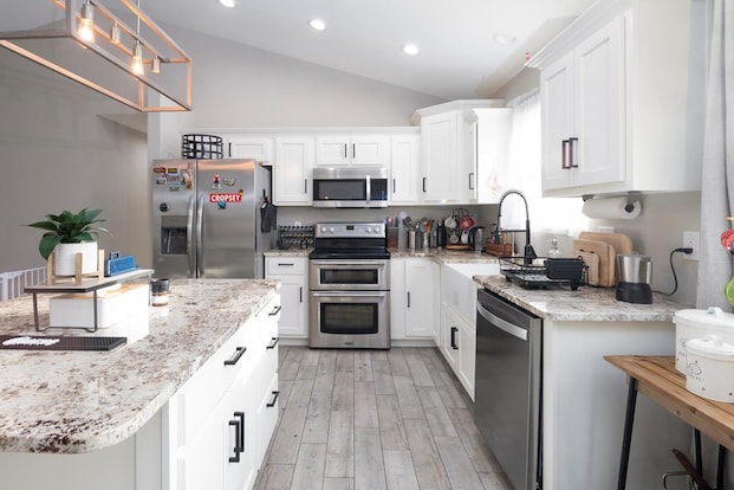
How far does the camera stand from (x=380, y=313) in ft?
12.1

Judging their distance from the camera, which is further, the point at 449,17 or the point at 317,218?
the point at 317,218

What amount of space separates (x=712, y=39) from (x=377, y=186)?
9.08 feet

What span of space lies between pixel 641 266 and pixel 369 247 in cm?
264

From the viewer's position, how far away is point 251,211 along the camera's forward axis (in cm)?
360

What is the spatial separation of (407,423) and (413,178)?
8.07 feet

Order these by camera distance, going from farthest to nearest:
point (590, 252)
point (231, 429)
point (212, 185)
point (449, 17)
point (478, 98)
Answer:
point (478, 98), point (212, 185), point (449, 17), point (590, 252), point (231, 429)

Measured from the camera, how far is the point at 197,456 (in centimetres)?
103

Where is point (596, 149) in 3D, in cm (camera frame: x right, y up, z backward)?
(103, 43, -176)

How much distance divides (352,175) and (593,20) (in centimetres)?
251

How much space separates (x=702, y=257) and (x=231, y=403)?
5.72 ft

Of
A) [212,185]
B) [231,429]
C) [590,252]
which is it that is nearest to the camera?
[231,429]

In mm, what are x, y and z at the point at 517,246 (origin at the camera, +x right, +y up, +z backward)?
(1333, -14, -3483)

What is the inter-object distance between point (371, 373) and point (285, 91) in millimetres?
3190

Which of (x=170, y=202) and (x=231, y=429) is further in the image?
(x=170, y=202)

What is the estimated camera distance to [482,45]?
3.10 meters

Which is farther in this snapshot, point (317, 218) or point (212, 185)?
point (317, 218)

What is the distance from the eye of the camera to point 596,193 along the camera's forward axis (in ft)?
6.06

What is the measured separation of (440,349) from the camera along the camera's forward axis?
356 cm

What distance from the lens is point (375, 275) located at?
371 centimetres

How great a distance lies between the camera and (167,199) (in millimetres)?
3600

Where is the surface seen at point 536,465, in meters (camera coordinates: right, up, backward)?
(0.67, -0.87, -1.56)

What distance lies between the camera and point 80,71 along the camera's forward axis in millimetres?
4538
